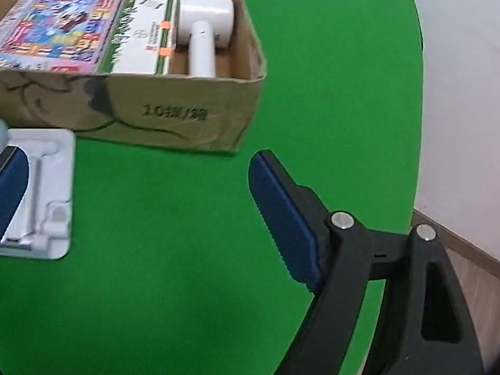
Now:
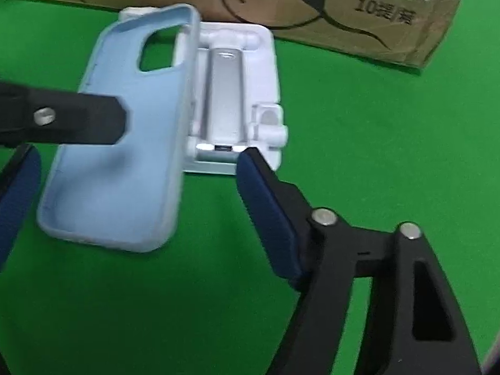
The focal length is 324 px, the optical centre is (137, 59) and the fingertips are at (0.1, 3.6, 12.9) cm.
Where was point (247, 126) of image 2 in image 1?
[36, 223]
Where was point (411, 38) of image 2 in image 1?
[212, 130]
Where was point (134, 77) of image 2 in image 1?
out of view
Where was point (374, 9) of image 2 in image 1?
[163, 112]
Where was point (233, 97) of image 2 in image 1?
[26, 199]
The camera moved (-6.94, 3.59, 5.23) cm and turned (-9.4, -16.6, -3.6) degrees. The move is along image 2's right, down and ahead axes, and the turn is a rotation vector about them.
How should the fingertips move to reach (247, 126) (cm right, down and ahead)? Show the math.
In image 1: (36, 223)
Lens distortion: too large to triangulate
Depth ≈ 15.7 cm
Right of the camera ≈ 5.6 cm
Down from the camera ≈ 3.5 cm
From the fingertips = (right, down, depth) − fingertips = (5.6, 3.5, 15.7) − (0.1, 3.6, 12.9) = (5.5, -0.1, 2.8) cm
Would closing now pinch that exact spot? no
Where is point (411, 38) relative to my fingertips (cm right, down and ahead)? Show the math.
In image 1: (212, 130)
Lens distortion: too large to triangulate
Depth ≈ 16.0 cm
Right of the camera ≈ 18.5 cm
Down from the camera ≈ -1.4 cm
From the fingertips = (right, down, depth) − fingertips = (18.5, -1.4, 16.0) − (0.1, 3.6, 12.9) = (18.4, -5.0, 3.1) cm
Would closing now pinch that exact spot? no
